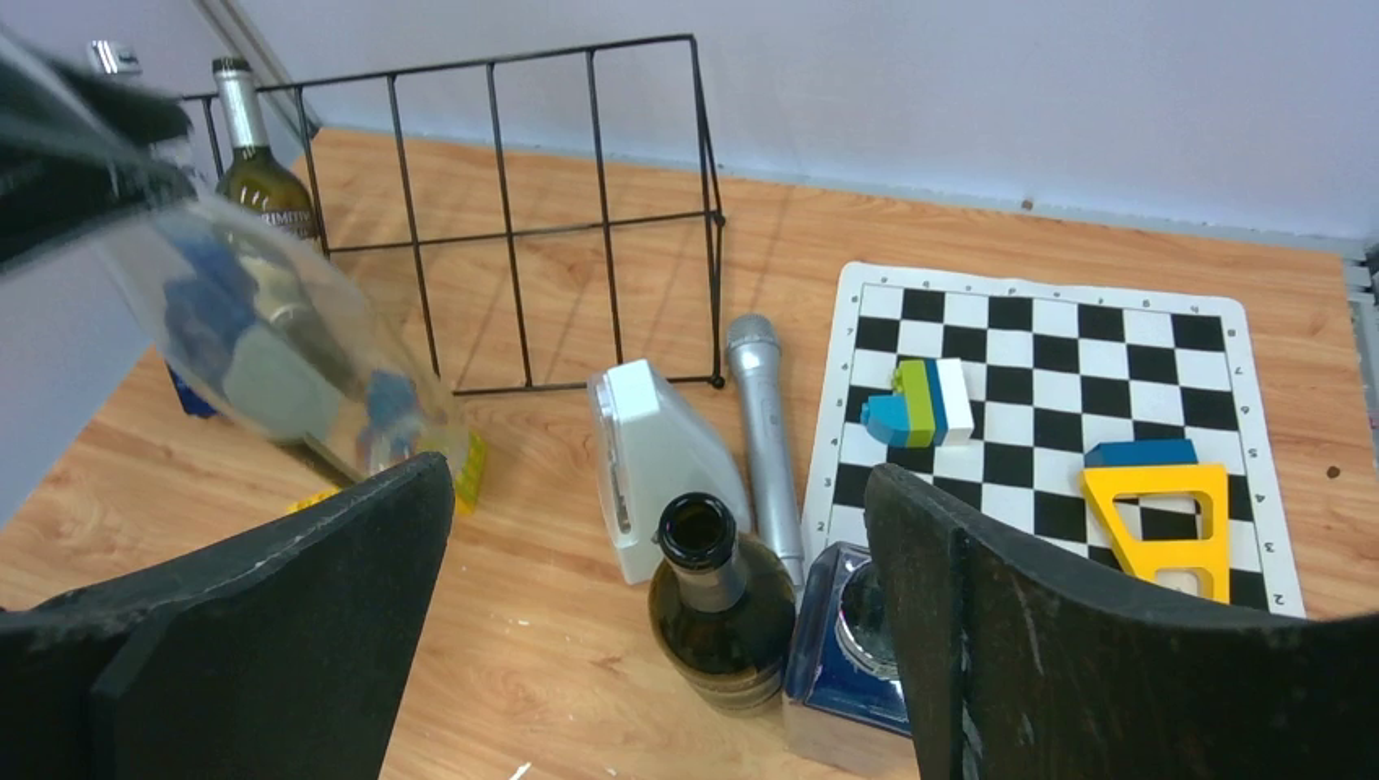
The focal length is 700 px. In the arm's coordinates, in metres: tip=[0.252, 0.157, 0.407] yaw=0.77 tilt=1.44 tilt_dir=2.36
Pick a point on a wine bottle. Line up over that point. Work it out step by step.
Wine bottle: at (721, 600)
Spot straight below the gripper: (731, 659)
Error right in the image ≈ 0.000 m
Error up in the image ≈ 0.015 m
Image right, in the arm's axes = (cos(yaw), sin(yaw)) = (cos(0.77), sin(0.77)) = (0.718, 0.696)
Image up, in the arm's axes = (-sin(yaw), cos(yaw)) = (-0.696, 0.718)
Move = error right × image right + error up × image up = 0.000 × (0.718, 0.696) + 0.015 × (-0.696, 0.718) = (-0.010, 0.011) m
New position = tip + move = (0.252, 0.157) + (-0.010, 0.011) = (0.242, 0.168) m
Length of the move = √((-0.010)² + 0.011²) = 0.015 m
Lined up already (within 0.02 m)? 0.015 < 0.02, so yes
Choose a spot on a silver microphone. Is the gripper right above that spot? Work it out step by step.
Silver microphone: at (753, 348)
Spot straight below the gripper: (731, 659)
Error right in the image ≈ 0.016 m
Error up in the image ≈ 0.273 m
Image right, in the arm's axes = (cos(yaw), sin(yaw)) = (cos(0.77), sin(0.77)) = (0.718, 0.696)
Image up, in the arm's axes = (-sin(yaw), cos(yaw)) = (-0.696, 0.718)
Move = error right × image right + error up × image up = 0.016 × (0.718, 0.696) + 0.273 × (-0.696, 0.718) = (-0.179, 0.207) m
New position = tip + move = (0.252, 0.157) + (-0.179, 0.207) = (0.073, 0.364) m
Length of the move = √((-0.179)² + 0.207²) = 0.274 m
Lined up (within 0.02 m)? 0.274 ≥ 0.02, so no
